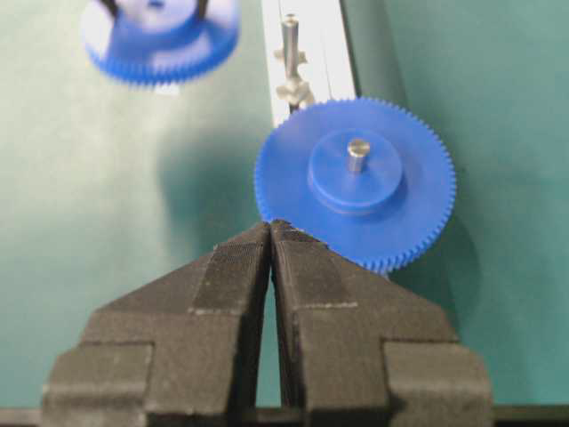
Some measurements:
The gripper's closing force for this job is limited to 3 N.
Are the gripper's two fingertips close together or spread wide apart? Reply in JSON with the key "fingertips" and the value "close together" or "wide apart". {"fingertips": "close together"}
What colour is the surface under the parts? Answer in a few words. Green or teal
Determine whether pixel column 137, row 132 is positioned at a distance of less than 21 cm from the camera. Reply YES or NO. NO
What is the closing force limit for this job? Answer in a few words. 3 N
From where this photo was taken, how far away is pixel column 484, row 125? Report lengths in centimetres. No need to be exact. 41 cm
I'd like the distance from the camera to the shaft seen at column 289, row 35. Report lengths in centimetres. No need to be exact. 36 cm
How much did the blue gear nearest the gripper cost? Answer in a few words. Can't tell from the photo
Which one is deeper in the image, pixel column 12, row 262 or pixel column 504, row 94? pixel column 504, row 94
